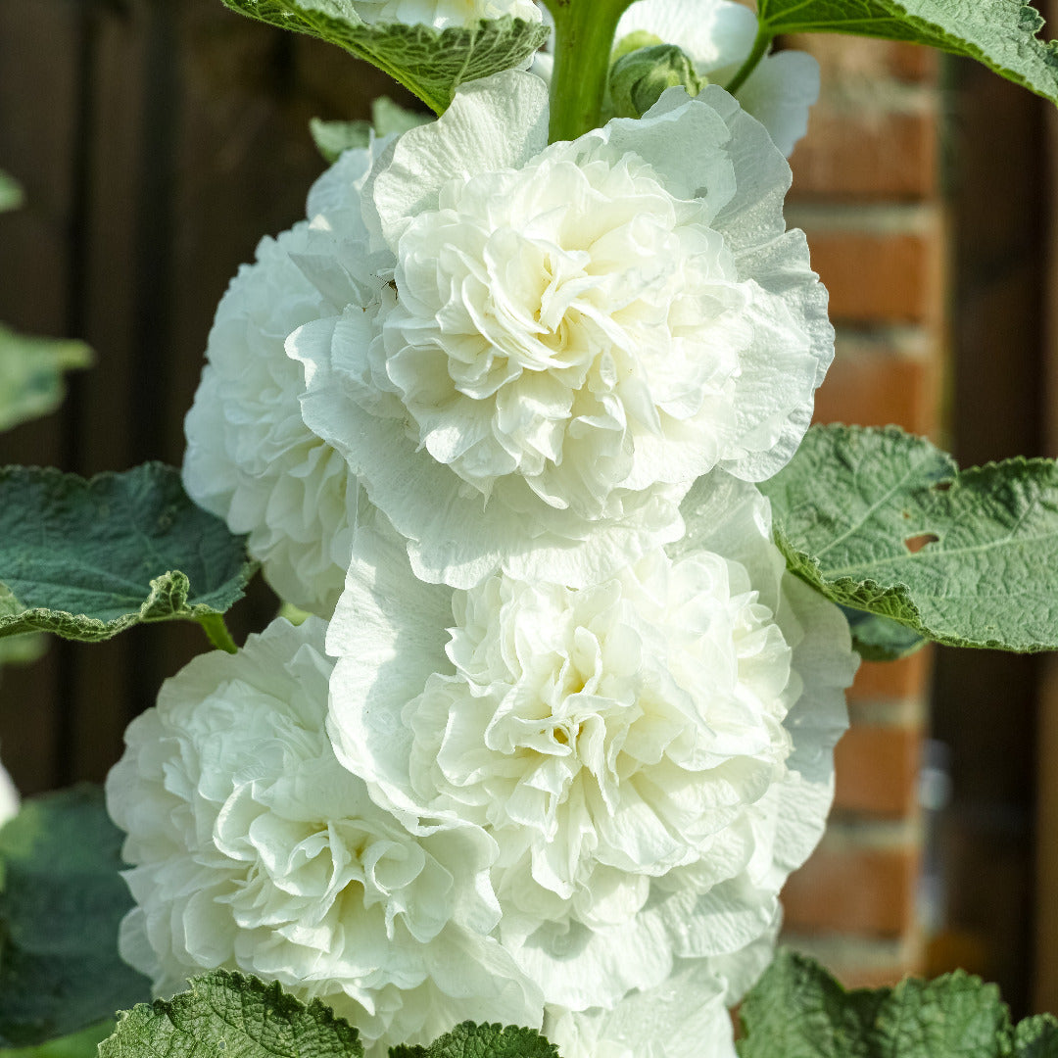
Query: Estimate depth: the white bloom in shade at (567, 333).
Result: roughly 33.3 centimetres
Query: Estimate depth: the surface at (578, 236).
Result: roughly 33.5 centimetres
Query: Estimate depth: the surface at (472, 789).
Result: roughly 34.8 centimetres
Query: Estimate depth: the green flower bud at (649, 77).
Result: roughly 36.6 centimetres
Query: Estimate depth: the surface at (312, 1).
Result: roughly 32.0 centimetres
